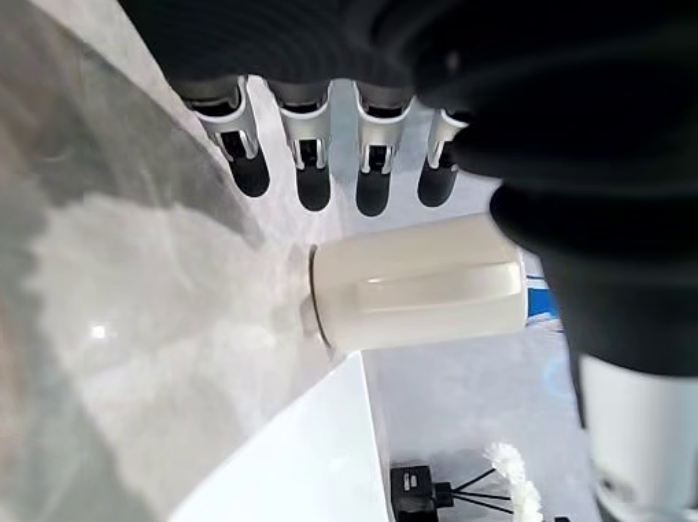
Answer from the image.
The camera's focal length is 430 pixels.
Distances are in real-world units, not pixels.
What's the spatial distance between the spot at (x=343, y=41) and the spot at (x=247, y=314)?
12.1cm

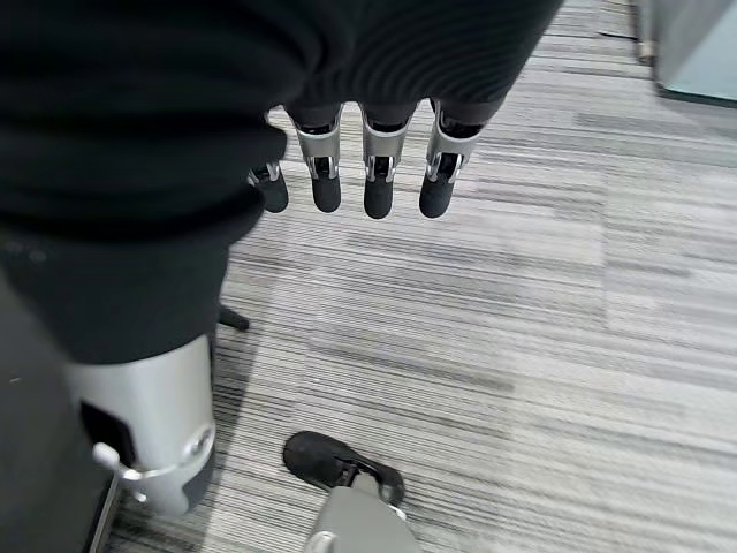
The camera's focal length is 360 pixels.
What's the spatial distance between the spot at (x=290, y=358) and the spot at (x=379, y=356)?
14.6cm

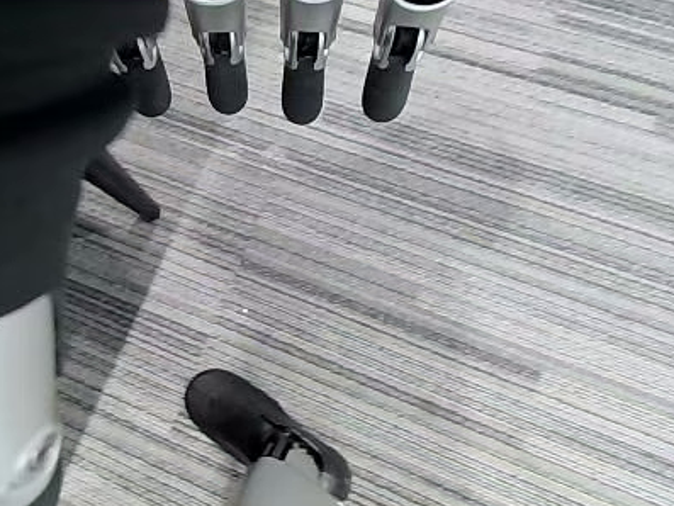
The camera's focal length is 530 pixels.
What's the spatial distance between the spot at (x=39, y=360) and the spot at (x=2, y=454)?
1.8cm

